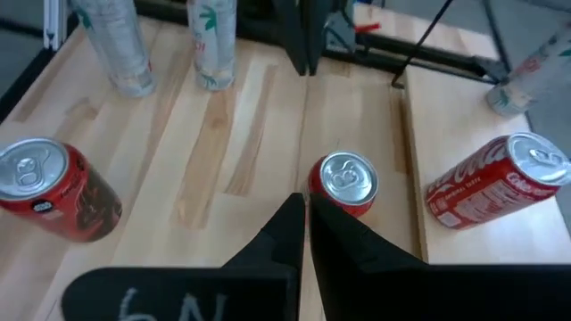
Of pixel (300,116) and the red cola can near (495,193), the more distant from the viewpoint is pixel (300,116).
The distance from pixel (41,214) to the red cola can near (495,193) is 37.9 centimeters.
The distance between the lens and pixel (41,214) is 22.1 centimeters.
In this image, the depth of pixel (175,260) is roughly 31.5 centimeters.
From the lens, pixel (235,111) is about 42.4 centimeters away.
